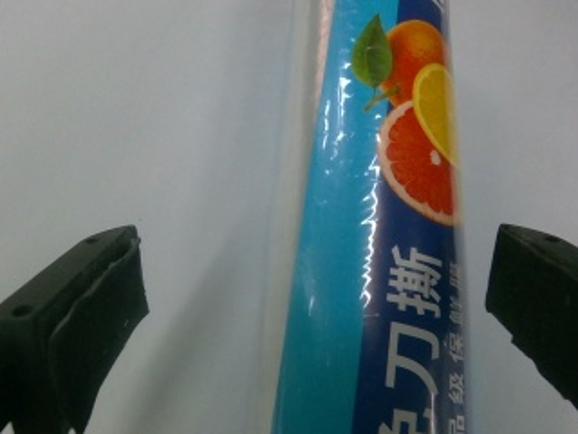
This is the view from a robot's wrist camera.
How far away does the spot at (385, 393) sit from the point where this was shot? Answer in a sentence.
From where the picture was taken, the spot at (385, 393) is about 8.1 centimetres away.
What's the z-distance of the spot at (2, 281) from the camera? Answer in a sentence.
The range from the camera to the spot at (2, 281) is 13.1 centimetres.
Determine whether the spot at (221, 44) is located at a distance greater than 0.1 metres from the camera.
Yes.
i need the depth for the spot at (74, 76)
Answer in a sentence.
Along the camera's viewing axis, the spot at (74, 76) is 15.9 centimetres out.
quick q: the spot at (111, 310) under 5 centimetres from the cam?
No.
